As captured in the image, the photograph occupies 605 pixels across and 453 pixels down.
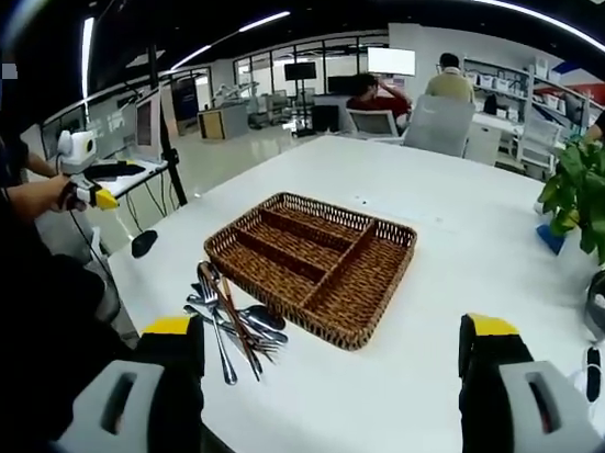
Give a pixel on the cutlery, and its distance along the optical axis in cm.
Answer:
(231, 320), 34.9 cm

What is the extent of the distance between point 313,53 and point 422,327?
6.620 meters

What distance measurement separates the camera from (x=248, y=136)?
4.942 meters

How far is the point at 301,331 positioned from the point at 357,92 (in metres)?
2.151

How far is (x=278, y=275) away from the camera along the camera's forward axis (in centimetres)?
42.4

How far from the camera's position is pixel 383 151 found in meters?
0.964

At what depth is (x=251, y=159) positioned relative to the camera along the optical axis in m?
3.575

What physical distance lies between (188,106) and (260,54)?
2.526m

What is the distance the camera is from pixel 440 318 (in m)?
0.301

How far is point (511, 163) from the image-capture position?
1879 mm

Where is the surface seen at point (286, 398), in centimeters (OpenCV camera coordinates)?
(-2.8, 22.4, 24.2)

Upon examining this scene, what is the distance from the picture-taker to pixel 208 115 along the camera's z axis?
4714 mm

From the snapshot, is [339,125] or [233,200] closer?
[233,200]

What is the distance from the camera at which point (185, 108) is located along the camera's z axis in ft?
17.276

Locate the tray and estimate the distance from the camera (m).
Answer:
[396,244], 0.450 m

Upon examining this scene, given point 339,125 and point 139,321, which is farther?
point 339,125

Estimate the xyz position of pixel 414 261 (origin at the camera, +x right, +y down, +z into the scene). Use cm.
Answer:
(21.7, 7.0, 41.4)

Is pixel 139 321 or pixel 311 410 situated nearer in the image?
pixel 311 410

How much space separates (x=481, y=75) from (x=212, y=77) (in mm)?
7106
